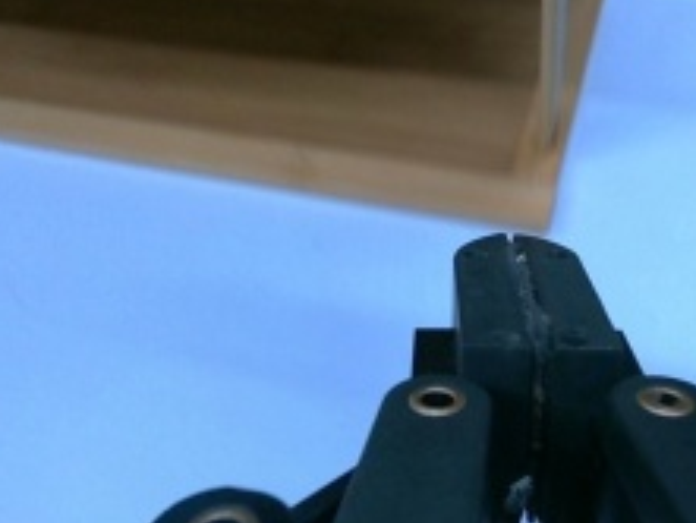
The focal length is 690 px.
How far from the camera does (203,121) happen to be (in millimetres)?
343

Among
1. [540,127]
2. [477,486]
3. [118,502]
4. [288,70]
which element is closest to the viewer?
[477,486]

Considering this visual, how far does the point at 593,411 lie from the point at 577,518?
0.57 inches

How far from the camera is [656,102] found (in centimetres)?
29.7

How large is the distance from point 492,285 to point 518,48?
26.7 cm

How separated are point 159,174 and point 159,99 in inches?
1.90

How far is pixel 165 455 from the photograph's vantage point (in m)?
0.256

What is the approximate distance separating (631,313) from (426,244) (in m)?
0.086

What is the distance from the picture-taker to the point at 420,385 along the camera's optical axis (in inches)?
2.99

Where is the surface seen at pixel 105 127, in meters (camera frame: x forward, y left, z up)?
(0.352, 0.116, 0.065)

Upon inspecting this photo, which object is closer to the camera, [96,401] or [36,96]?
[96,401]

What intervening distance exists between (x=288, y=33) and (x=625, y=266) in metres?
0.218

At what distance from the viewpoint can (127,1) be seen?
41.6 centimetres

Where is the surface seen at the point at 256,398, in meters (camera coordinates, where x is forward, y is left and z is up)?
(0.260, 0.032, -0.050)

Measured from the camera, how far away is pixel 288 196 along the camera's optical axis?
310mm

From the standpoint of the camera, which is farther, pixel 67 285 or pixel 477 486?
pixel 67 285

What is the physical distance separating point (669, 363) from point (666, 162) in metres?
0.095

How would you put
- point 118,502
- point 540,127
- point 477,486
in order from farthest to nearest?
point 540,127 → point 118,502 → point 477,486

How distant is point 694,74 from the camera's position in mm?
302

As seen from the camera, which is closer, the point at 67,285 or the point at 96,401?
the point at 96,401

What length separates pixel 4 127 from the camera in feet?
1.212

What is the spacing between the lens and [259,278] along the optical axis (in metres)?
0.289

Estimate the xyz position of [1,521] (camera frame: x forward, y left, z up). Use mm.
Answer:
(256, 117, -89)
